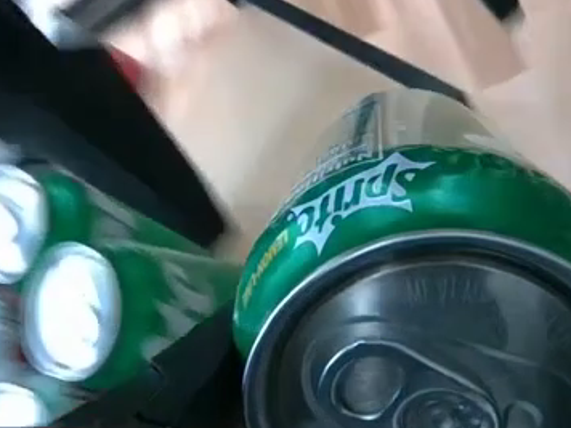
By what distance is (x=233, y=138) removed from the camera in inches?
14.03

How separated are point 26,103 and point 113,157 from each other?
0.075 feet

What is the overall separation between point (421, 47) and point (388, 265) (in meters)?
0.439

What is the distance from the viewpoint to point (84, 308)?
0.696 feet

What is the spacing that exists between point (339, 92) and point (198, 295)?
6.27 inches

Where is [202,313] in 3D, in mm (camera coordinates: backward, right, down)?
(-229, -36, 44)

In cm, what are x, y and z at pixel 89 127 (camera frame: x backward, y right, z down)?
(-13.4, -4.9, -2.1)

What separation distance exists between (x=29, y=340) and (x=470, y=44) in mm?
398

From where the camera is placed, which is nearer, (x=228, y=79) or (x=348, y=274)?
(x=348, y=274)

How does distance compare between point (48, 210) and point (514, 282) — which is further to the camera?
point (48, 210)

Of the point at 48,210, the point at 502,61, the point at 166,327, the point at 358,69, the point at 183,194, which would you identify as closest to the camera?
the point at 183,194

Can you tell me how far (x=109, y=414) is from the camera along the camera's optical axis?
0.064 meters

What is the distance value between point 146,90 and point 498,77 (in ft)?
1.349

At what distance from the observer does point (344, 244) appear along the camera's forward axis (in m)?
0.070

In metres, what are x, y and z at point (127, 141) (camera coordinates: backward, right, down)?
(-0.138, -0.041, -0.019)

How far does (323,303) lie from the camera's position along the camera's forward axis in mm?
72

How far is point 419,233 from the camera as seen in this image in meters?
0.067

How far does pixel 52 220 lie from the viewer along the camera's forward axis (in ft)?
0.791

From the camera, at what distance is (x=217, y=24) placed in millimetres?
608

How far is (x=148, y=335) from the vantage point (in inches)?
8.23

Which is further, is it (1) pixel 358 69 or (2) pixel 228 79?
(2) pixel 228 79

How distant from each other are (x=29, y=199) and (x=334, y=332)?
0.214m

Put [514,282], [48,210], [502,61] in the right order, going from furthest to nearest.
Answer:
[502,61], [48,210], [514,282]
